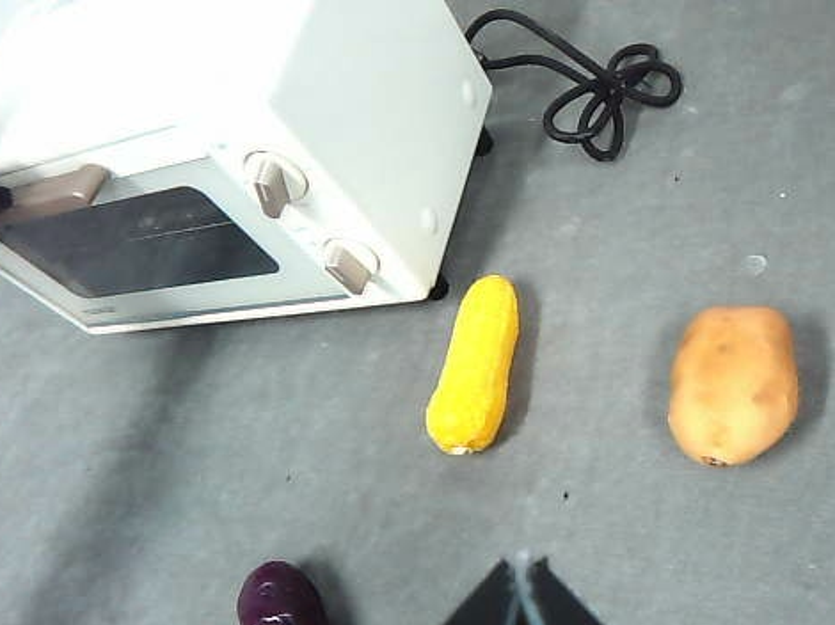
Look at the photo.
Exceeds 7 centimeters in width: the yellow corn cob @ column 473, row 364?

No

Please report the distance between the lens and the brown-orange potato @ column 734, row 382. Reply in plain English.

It's 39.2 centimeters away.

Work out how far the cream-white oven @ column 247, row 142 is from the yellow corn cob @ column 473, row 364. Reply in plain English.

Somewhere around 17.6 centimeters.

